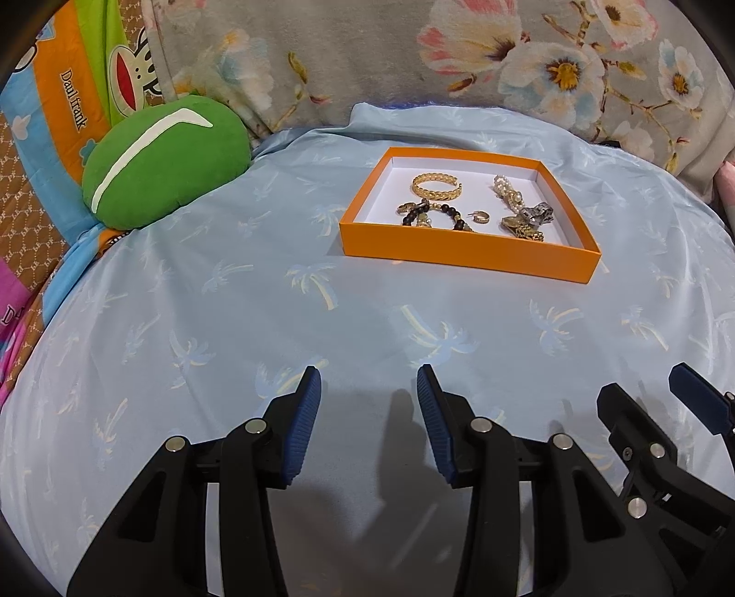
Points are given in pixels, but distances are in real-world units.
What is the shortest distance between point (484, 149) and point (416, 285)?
0.935 feet

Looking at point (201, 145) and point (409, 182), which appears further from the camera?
point (201, 145)

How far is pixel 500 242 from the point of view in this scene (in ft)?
0.59

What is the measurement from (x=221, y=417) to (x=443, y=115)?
1.614 ft

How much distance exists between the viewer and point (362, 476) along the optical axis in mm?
110

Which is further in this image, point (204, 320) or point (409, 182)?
point (409, 182)

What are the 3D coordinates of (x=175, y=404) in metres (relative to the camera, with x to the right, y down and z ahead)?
(-0.121, 0.068, 0.140)

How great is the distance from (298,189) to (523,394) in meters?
0.32

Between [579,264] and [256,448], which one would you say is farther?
[579,264]

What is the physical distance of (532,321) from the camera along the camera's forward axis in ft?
0.53

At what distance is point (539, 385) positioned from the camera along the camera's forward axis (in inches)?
5.14

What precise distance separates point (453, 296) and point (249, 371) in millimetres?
140

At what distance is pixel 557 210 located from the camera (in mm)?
241

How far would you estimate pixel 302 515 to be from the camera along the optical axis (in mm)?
97

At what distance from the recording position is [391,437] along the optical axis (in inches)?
4.87

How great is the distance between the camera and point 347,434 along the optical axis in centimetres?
12.6

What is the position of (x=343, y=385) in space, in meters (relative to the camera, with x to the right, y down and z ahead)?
(-0.013, 0.047, 0.146)

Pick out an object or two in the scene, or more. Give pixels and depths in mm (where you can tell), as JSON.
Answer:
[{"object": "pearl strand", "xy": [505, 193]}, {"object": "orange tray", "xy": [468, 257], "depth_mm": 197}, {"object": "gold bangle", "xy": [436, 186]}, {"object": "green round cushion", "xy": [161, 160], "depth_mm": 344}, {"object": "dark metal band", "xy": [535, 215]}, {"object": "small ring", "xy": [480, 216]}]
